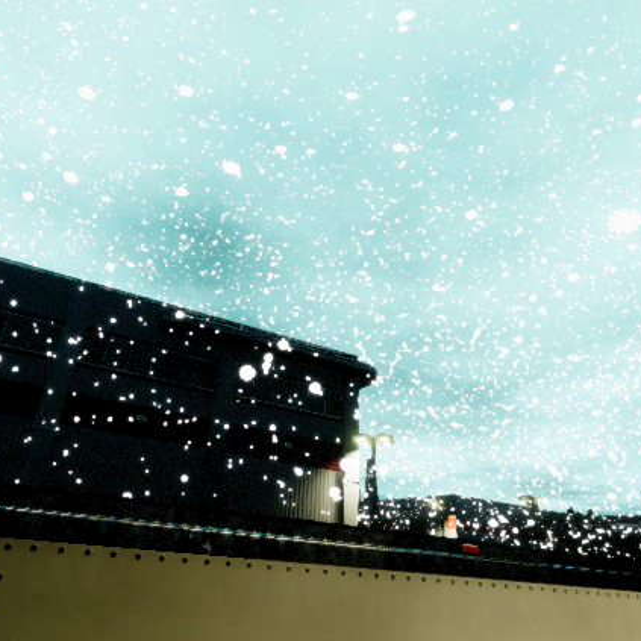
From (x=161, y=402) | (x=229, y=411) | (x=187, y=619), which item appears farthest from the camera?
(x=229, y=411)

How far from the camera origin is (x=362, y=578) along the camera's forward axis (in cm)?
296

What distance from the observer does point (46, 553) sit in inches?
84.7

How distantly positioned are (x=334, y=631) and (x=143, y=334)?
76.6ft

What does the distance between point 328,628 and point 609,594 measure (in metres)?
2.53

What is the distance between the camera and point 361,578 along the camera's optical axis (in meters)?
2.96

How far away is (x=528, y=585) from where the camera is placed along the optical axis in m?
3.62

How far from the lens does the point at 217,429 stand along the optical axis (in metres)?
24.3

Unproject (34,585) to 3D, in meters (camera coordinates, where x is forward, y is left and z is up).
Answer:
(2.09, 1.29, -1.19)

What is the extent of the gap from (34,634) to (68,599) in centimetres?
17

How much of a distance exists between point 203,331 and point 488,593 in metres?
22.5

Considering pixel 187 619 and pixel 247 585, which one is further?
pixel 247 585

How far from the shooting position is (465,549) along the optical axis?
3463 millimetres

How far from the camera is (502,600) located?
3.45 metres

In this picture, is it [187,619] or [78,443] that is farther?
[78,443]

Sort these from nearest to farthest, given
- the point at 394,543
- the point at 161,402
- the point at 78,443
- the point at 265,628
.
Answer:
1. the point at 265,628
2. the point at 394,543
3. the point at 78,443
4. the point at 161,402

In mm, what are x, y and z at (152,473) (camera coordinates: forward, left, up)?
(22161, 7953, -7178)

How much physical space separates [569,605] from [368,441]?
25450 mm

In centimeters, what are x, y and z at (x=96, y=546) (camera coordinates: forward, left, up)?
(227, 109, -109)

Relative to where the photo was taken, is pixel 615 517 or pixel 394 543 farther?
pixel 615 517

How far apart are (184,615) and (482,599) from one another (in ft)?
6.63

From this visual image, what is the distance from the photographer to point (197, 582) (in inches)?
96.9

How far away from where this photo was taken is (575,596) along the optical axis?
3.82 meters
